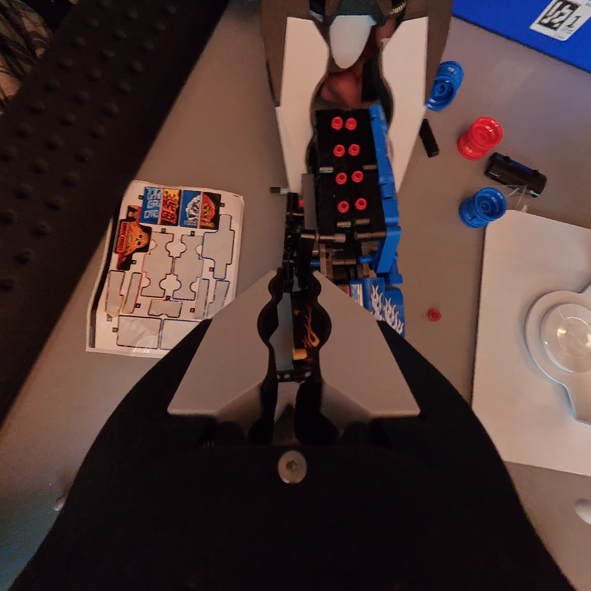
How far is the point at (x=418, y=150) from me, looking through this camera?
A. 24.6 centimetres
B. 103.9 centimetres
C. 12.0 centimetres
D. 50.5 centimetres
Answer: A
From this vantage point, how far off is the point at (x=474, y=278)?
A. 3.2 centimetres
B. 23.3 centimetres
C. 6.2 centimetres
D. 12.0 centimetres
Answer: B
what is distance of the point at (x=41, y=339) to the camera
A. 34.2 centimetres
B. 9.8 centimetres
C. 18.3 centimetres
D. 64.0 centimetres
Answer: C
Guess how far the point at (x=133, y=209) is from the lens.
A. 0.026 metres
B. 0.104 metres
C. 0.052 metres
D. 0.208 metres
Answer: D
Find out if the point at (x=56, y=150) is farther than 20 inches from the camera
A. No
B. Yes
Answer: A
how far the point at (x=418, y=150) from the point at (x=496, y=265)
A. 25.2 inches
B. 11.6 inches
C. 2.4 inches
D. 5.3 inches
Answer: D
